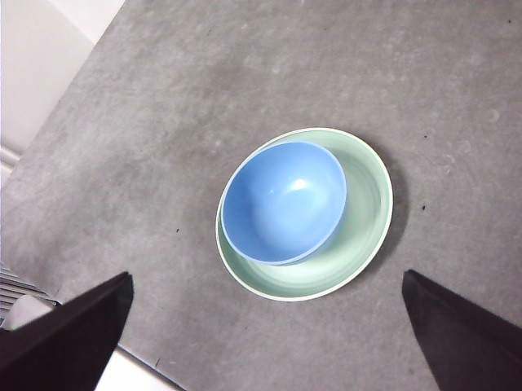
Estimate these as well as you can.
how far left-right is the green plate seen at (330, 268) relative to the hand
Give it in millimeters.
63 millimeters to the right, approximately.
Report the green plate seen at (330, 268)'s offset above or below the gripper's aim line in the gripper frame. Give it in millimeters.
Move the gripper 131 millimeters down.
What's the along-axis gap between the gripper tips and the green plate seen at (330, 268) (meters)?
0.213 meters forward.
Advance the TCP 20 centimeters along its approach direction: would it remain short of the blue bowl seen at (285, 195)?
yes
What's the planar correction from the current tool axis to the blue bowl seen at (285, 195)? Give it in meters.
The gripper should go 0.021 meters to the right and 0.083 meters down.
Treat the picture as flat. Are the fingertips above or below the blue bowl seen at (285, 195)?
The fingertips appear below the blue bowl seen at (285, 195) in the picture.
